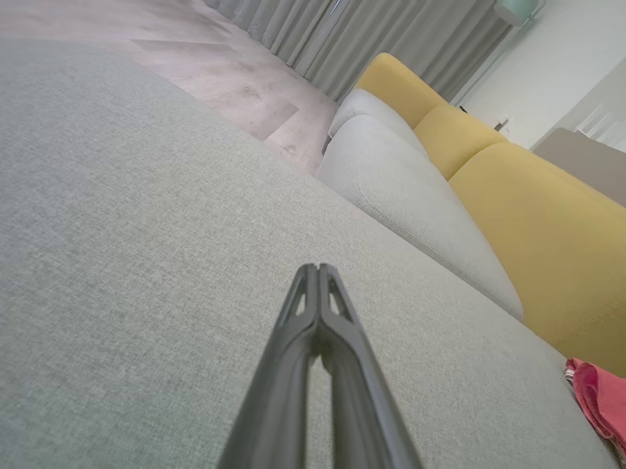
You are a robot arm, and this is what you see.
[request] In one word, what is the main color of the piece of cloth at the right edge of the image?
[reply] Red
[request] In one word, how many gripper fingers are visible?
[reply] Two
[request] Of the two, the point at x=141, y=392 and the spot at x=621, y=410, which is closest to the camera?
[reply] The point at x=141, y=392.
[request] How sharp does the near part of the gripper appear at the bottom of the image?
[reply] Slightly blurred
